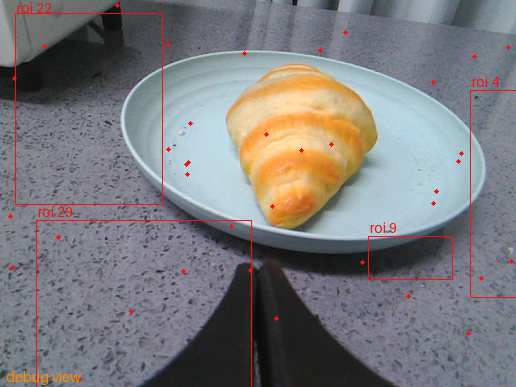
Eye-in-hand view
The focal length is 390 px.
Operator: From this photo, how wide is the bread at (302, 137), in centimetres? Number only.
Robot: 7.4
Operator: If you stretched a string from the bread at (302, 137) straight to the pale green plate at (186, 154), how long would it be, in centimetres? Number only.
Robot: 7.6
